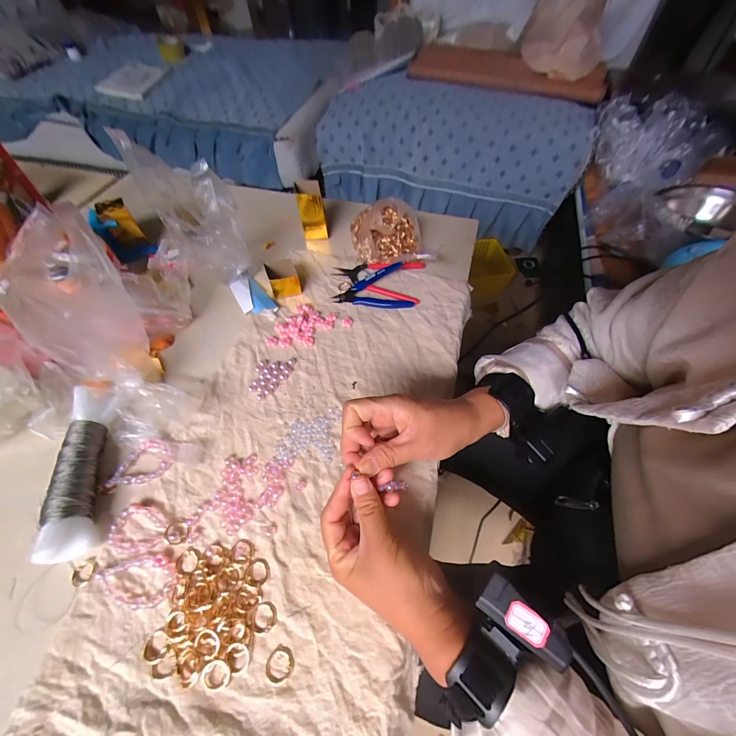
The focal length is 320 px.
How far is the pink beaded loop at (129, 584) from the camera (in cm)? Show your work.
Endpoints: (92, 579), (175, 571)
True size ≈ 7.7 cm
Size in the image = √((175 - 92)² + (579 - 571)²) = 83 px
Depth = focal length · true size / size in the image = 320 · 7.7 / 83 = 29.7 cm
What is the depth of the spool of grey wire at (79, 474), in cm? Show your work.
Endpoints: (99, 386), (62, 562)
True size ≈ 19.5 cm
Size in the image = √((99 - 62)² + (562 - 386)²) = 180 px
Depth = focal length · true size / size in the image = 320 · 19.5 / 180 = 34.7 cm
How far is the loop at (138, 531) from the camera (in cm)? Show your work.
Endpoints: (111, 527), (167, 527)
True size ≈ 5.7 cm
Size in the image = 167 - 111 = 56 px
Depth = focal length · true size / size in the image = 320 · 5.7 / 56 = 32.6 cm
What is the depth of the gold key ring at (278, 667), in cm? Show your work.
Endpoints: (279, 644), (279, 684)
True size ≈ 3.4 cm
Size in the image = 684 - 644 = 40 px
Depth = focal length · true size / size in the image = 320 · 3.4 / 40 = 27.2 cm
